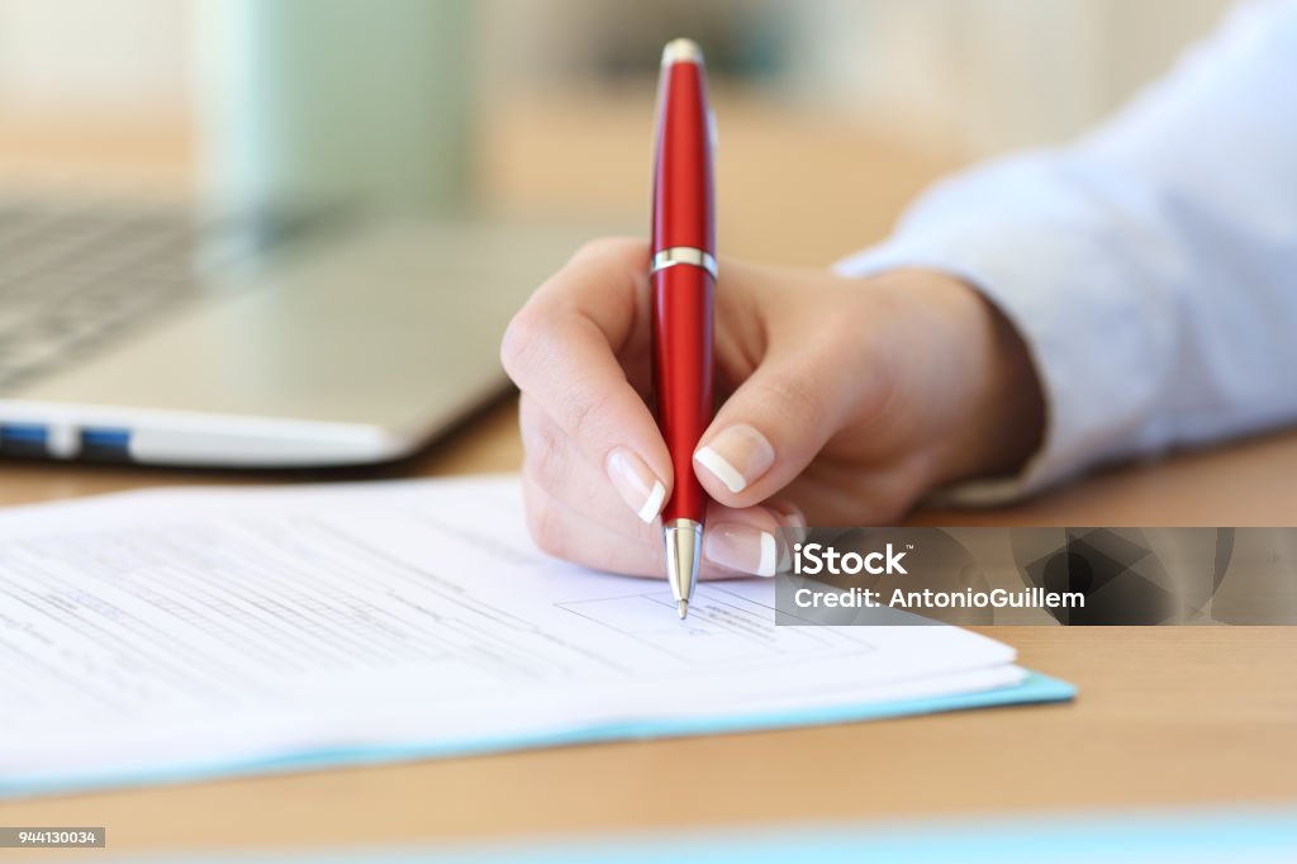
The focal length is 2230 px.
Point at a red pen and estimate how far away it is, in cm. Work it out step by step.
Location: (682, 295)
Endpoints: (682, 39), (682, 615)
Size in the image = 615 - 39 = 576 px
Actual size ≈ 13.0 cm
Depth = focal length × actual size / size in the image = 2230 × 13.0 / 576 = 50.3 cm
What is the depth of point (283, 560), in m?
0.517
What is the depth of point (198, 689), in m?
0.440
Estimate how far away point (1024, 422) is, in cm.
59.9
